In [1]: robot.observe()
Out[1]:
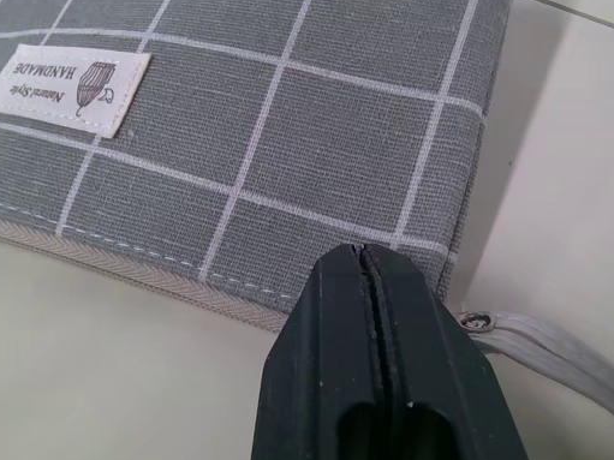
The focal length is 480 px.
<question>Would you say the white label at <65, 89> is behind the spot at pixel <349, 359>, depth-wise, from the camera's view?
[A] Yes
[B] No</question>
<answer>A</answer>
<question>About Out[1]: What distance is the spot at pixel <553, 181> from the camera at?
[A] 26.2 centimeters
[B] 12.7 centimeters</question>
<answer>B</answer>
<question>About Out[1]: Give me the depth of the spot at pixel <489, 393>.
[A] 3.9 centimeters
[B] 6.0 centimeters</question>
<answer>B</answer>
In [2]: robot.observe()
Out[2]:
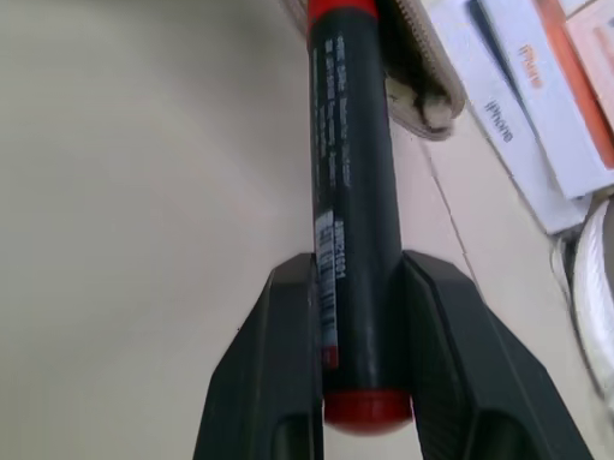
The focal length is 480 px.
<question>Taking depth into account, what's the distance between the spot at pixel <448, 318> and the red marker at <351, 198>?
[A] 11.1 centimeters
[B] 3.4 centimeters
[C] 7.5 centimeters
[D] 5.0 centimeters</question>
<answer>B</answer>
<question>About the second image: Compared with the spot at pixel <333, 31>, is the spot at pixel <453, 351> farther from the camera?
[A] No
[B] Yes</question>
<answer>A</answer>
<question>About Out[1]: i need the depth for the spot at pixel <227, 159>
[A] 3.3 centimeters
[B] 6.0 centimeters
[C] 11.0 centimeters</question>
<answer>C</answer>
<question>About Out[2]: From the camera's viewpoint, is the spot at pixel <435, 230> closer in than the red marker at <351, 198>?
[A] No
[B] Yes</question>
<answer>A</answer>
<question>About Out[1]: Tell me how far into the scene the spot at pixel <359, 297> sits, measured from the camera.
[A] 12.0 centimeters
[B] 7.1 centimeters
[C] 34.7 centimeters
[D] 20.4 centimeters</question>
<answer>B</answer>
